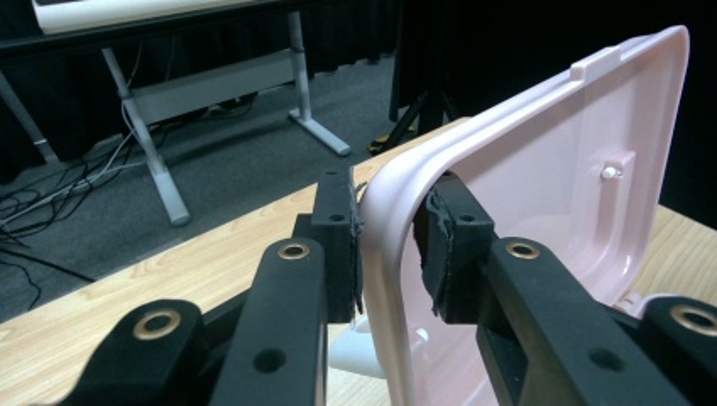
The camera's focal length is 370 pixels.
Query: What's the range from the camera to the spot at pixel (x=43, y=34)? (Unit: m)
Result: approximately 0.83 m
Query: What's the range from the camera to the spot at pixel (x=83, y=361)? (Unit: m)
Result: approximately 0.34 m
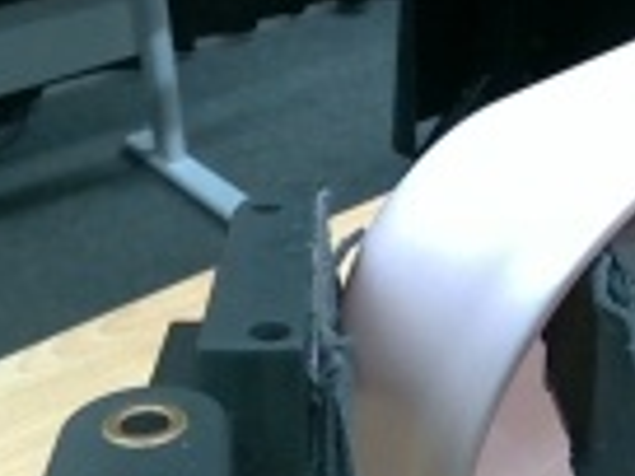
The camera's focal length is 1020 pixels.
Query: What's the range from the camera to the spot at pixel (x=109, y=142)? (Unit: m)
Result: approximately 2.18 m
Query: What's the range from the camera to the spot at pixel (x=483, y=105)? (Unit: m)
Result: approximately 1.63 m
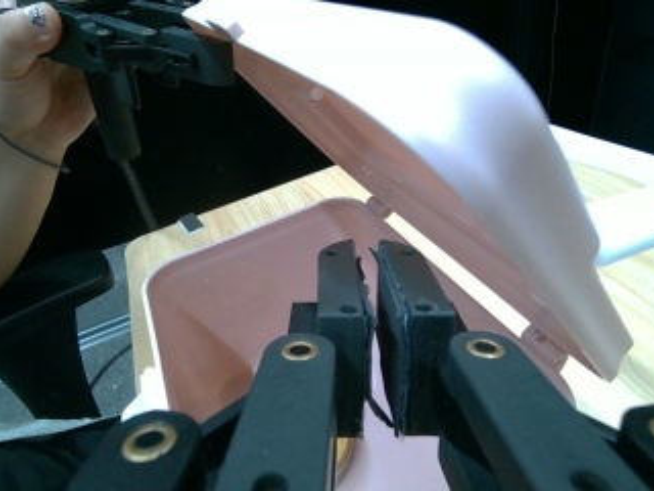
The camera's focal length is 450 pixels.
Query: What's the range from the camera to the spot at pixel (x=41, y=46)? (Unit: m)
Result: approximately 0.24 m
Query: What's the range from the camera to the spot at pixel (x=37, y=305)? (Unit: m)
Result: approximately 0.37 m
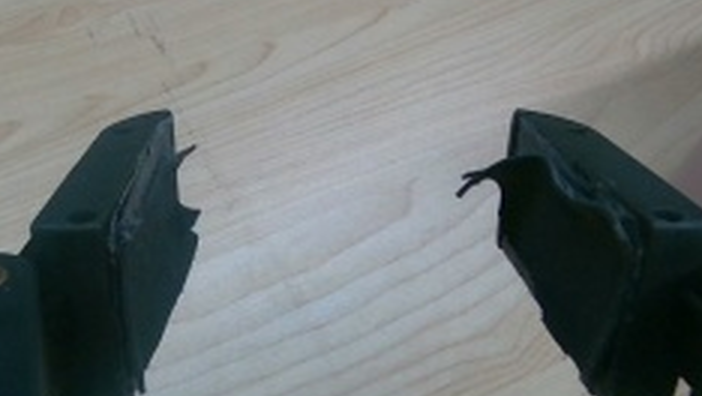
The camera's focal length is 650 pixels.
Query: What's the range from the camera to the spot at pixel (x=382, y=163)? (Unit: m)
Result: approximately 0.27 m
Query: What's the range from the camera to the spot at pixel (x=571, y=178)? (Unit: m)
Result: approximately 0.09 m
